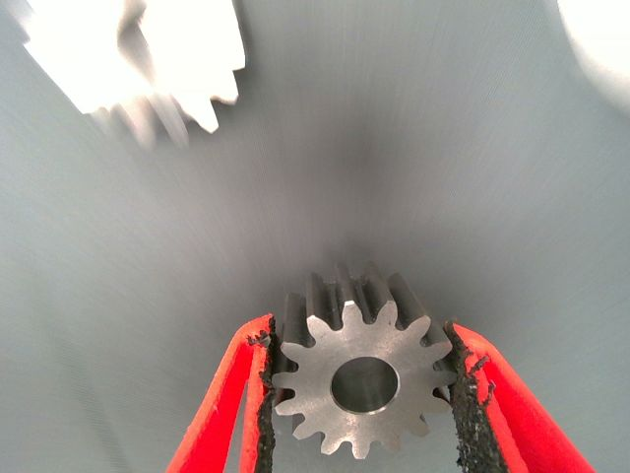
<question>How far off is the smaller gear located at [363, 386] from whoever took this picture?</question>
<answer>around 8.9 cm</answer>
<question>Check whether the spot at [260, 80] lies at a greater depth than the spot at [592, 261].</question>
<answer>no</answer>
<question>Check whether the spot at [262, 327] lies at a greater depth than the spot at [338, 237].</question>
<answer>no</answer>
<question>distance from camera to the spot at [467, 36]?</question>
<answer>around 12.6 cm</answer>
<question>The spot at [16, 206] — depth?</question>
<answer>around 13.1 cm</answer>
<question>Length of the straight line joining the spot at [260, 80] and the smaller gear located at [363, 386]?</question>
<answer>around 9.8 cm</answer>
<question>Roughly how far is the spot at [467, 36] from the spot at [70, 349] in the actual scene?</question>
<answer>around 18.5 cm</answer>
